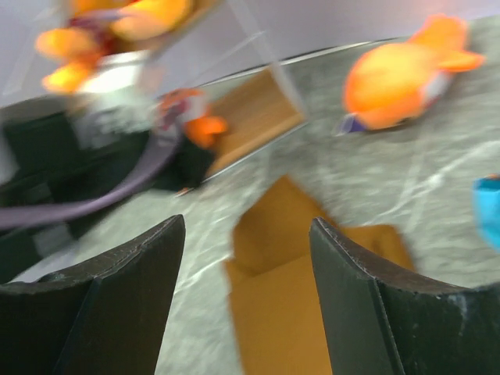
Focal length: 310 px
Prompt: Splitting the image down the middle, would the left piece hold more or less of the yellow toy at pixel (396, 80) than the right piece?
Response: Less.

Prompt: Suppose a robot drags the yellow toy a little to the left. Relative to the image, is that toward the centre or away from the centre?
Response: Toward the centre.

